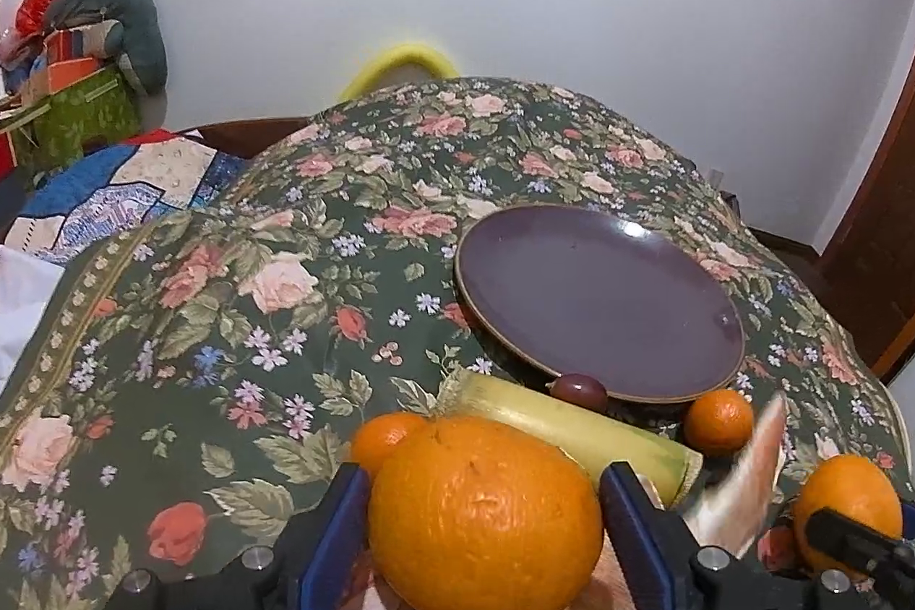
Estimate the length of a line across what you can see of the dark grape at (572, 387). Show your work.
Actual span ≈ 2.6 cm
Edge pixels: (553, 381), (607, 400)
Span in the image = √((607 − 553)² + (400 − 381)²) = 57 px
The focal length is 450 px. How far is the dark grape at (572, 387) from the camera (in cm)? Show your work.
Distance from the camera = focal length × actual span ÷ span in the image = 450 × 2.6 ÷ 57 = 20.5 cm
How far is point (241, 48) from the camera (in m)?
1.017
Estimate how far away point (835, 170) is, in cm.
156.5
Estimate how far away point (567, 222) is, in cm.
33.2
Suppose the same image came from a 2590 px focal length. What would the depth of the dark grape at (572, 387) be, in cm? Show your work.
Distance from the camera = focal length × actual span ÷ span in the image = 2590 × 2.6 ÷ 57 = 118.1 cm
